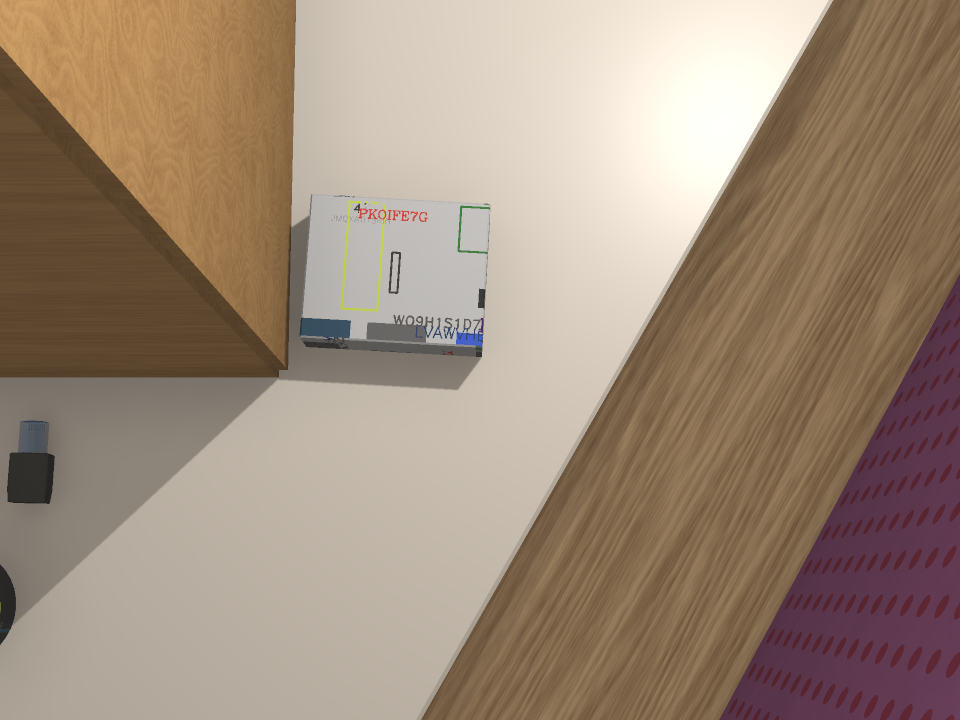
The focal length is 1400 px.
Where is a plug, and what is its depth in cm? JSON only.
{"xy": [31, 465], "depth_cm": 64.4}
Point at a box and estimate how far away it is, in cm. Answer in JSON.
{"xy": [395, 275], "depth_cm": 64.2}
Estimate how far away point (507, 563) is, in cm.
64.8
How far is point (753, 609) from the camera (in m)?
1.380
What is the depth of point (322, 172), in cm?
67.9
